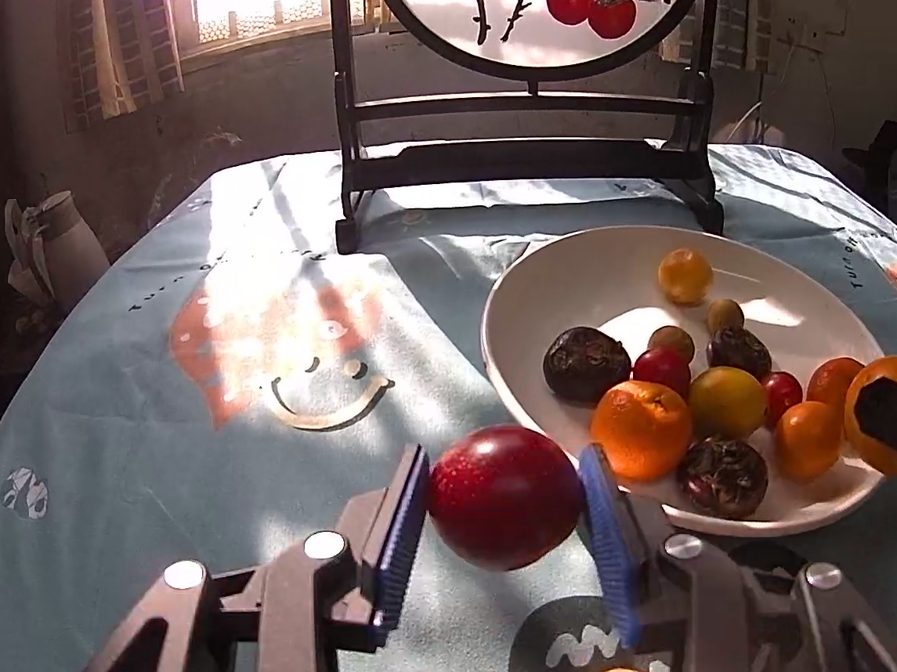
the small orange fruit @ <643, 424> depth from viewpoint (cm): 19
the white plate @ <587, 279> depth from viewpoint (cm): 33
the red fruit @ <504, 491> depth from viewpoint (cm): 11
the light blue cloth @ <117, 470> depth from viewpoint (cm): 20
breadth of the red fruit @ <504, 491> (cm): 4
